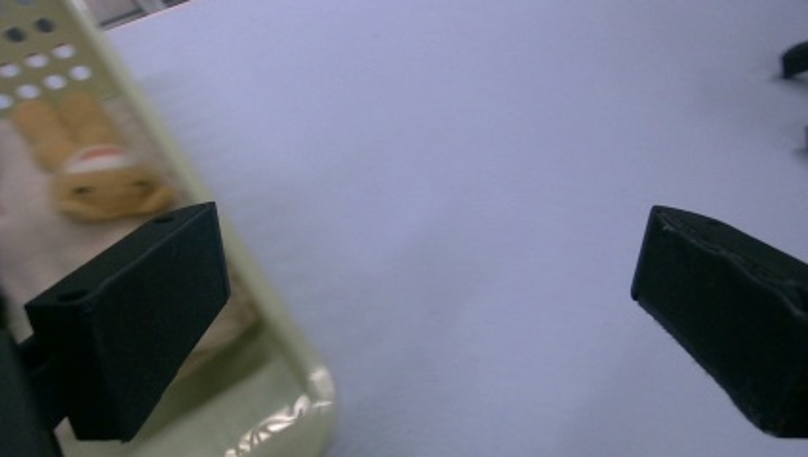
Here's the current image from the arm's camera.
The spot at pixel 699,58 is 0 millimetres above the work surface.
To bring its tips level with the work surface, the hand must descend 107 millimetres.
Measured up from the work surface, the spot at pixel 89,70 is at 28 millimetres.
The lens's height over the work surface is 203 millimetres.
